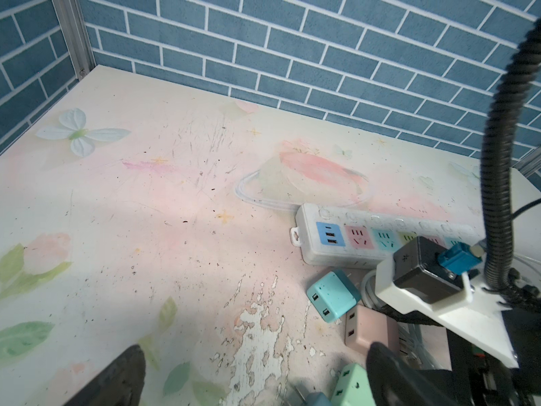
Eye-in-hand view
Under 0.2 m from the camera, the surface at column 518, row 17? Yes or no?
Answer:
No.
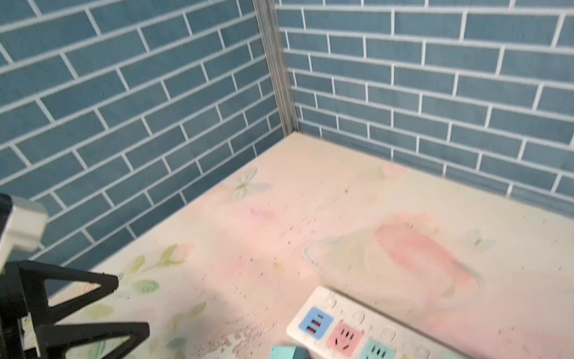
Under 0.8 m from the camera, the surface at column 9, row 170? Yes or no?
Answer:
Yes.
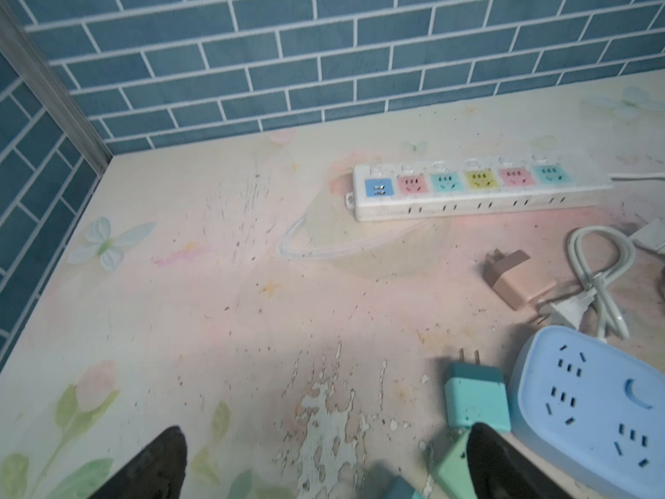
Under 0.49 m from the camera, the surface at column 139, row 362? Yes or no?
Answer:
Yes.
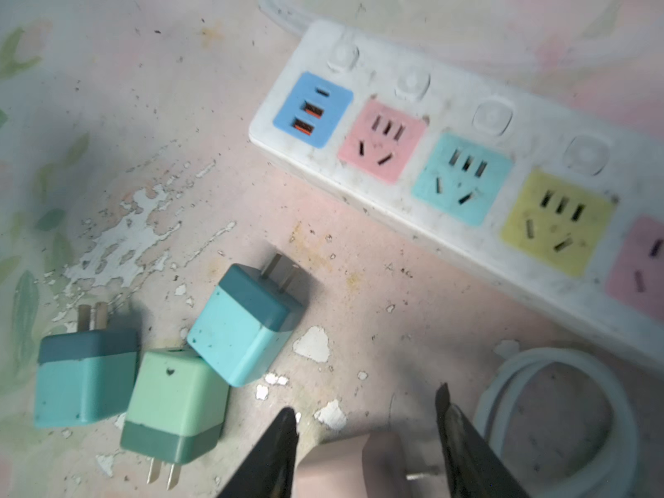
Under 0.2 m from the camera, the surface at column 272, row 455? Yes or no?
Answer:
Yes.
